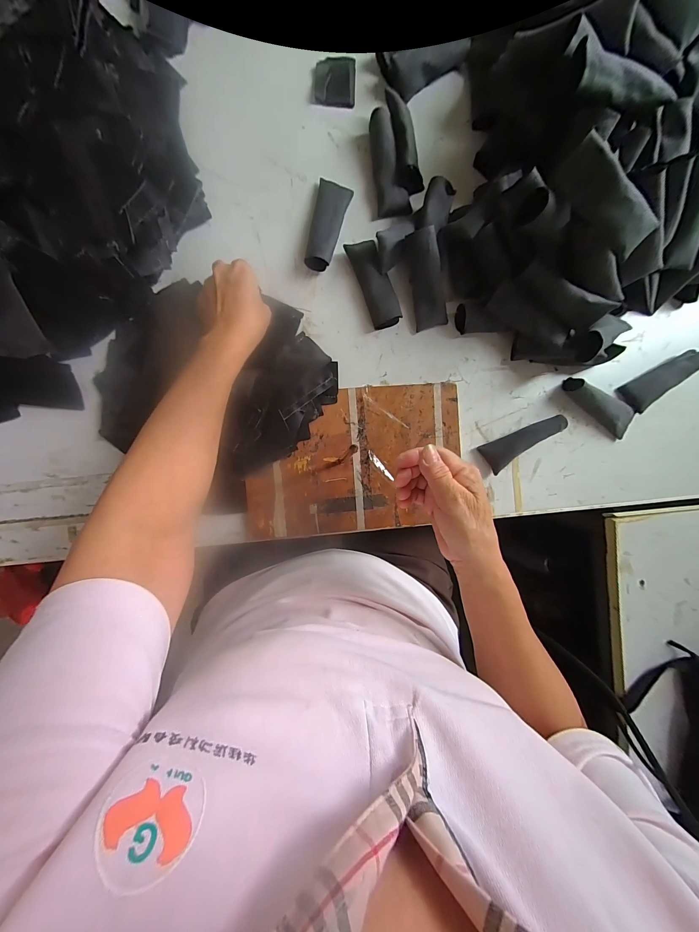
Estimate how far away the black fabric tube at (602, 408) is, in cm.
41.5
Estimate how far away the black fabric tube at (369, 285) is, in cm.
39.1
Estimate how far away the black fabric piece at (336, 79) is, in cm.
38.8
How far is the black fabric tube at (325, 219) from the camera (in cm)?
38.4
